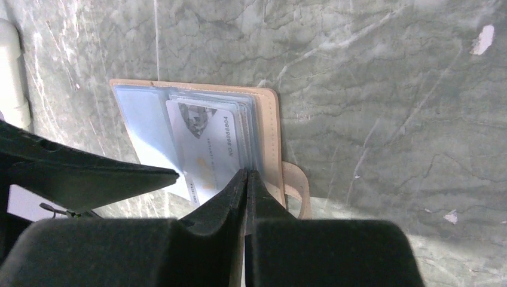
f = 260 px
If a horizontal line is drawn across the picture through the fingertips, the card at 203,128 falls above it.
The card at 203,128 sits 3.9 cm from the gripper's fingertips.
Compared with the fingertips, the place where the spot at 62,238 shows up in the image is lower.
